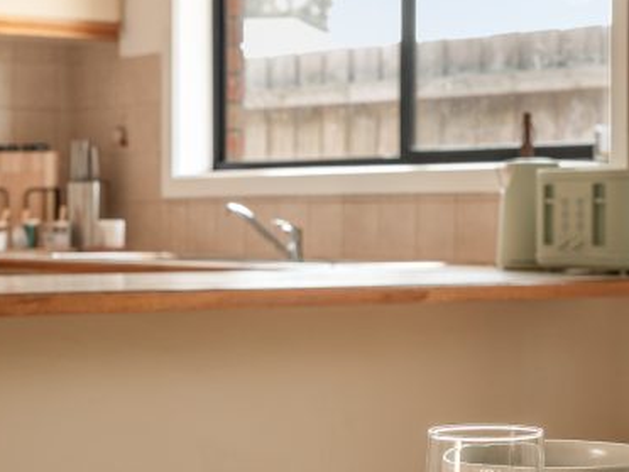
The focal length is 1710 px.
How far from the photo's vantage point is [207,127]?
545 cm

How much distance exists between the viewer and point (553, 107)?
437cm

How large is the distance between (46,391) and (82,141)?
3.11 meters

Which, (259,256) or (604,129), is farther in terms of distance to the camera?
(259,256)

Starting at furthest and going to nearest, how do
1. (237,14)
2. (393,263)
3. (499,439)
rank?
(237,14)
(393,263)
(499,439)

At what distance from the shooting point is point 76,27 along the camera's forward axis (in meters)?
5.58

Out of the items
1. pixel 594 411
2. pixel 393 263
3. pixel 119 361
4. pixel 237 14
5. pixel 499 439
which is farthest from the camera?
pixel 237 14

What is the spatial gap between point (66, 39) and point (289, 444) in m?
2.88

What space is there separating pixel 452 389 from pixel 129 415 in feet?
2.35

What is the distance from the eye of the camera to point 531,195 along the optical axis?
3.56m

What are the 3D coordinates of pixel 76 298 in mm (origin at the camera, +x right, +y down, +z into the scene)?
(-358, 95, 2605)

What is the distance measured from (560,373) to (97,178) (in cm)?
265

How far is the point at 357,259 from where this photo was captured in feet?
15.3

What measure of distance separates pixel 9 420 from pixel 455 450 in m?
2.01

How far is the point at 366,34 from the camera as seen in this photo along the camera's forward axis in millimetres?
4973

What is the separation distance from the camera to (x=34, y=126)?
6006 mm

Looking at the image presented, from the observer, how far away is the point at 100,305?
2.64 m

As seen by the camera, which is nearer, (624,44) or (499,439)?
(499,439)

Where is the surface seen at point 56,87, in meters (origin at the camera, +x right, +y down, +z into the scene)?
(-0.89, -0.52, 6.05)

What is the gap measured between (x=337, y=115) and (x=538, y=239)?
1.63 m

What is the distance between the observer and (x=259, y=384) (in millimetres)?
3107

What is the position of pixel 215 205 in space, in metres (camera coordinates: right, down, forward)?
(-0.30, -0.09, 5.26)

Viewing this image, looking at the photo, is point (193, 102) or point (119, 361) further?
point (193, 102)
